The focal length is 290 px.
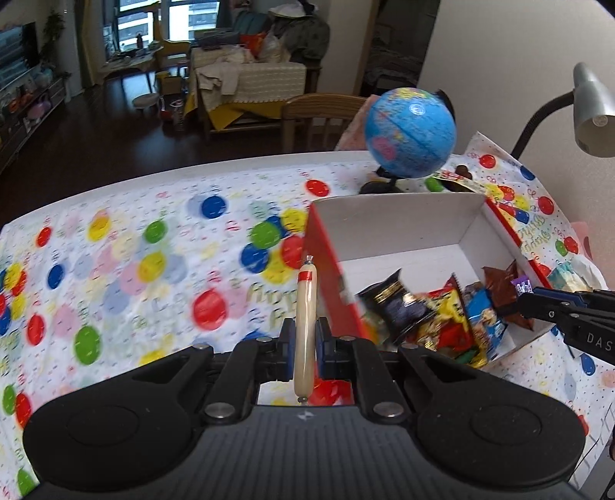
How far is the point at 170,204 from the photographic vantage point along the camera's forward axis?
423 mm

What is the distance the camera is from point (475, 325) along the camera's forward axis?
29.8 cm

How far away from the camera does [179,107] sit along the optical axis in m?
1.859

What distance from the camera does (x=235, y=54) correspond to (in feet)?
5.381

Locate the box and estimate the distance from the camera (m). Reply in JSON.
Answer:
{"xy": [404, 227], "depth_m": 0.369}

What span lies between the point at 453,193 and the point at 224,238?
32.1 cm

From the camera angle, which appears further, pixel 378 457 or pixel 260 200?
pixel 260 200

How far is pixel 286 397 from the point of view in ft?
0.875

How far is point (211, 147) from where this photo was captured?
1.861 m

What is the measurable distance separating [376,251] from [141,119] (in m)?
2.691

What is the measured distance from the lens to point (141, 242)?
1.211ft

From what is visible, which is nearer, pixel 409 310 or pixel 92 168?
pixel 409 310

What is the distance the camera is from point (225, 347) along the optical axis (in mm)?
293

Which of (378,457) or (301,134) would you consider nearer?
(378,457)

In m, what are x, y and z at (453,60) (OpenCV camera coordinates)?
(0.543, -0.716, 0.765)

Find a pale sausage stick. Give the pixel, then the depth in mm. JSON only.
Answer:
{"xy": [306, 323], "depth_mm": 152}

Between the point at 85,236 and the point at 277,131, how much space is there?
6.189ft

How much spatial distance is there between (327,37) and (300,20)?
22.4cm

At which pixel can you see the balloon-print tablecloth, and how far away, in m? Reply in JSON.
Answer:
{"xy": [135, 269], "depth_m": 0.338}

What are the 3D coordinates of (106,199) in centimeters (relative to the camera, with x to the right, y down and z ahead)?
(-35.1, -10.1, 41.5)
